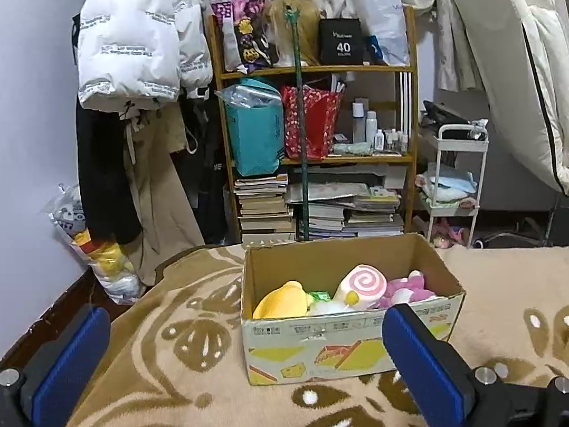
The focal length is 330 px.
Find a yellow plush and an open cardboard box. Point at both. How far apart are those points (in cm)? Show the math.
Yellow plush: at (282, 300), depth: about 37.1 cm
Open cardboard box: at (349, 338), depth: about 30.2 cm
Difference across the image: about 6.8 cm
Depth difference = 37.1 - 30.2 = 6.9 cm
Distance = sqrt(difference across the image^2 + depth difference^2) = sqrt(6.8^2 + 6.9^2) = 9.7 cm
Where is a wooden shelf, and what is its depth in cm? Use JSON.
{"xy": [357, 159], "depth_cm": 110.0}
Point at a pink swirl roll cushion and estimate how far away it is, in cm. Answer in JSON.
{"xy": [361, 285], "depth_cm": 37.9}
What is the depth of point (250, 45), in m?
0.993
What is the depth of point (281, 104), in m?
1.045
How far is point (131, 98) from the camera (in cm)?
79.5
